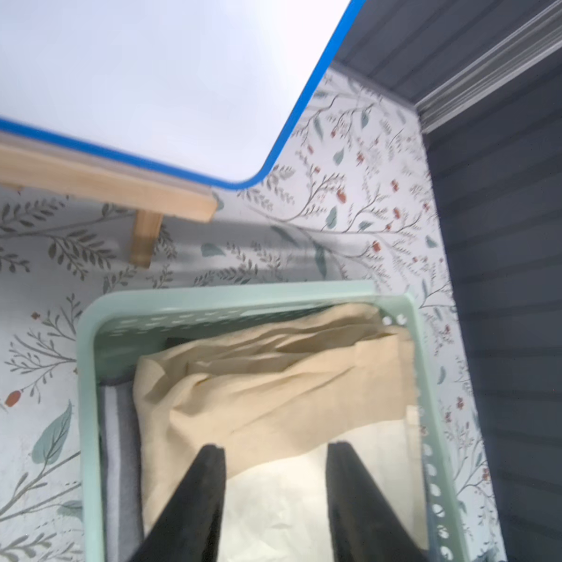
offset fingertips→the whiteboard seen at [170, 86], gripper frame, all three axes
The fingertips will meet the whiteboard seen at [170, 86] after a gripper-frame move of 44 mm to the left, 97 mm up and 95 mm forward.
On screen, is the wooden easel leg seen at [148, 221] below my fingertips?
No.
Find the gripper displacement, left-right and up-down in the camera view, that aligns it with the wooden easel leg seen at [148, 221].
You point straight at the wooden easel leg seen at [148, 221] after moving 76 mm to the left and 30 mm up.
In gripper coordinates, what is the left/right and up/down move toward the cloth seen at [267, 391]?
Aligning the claw with the cloth seen at [267, 391] in the gripper's frame takes 2 mm to the left and 48 mm down.
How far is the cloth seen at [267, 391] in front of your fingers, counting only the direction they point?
Moving straight along its axis, the tool tip reaches the level of the cloth seen at [267, 391] after 73 mm.
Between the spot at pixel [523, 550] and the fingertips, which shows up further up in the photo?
In the photo, the fingertips appear further up.
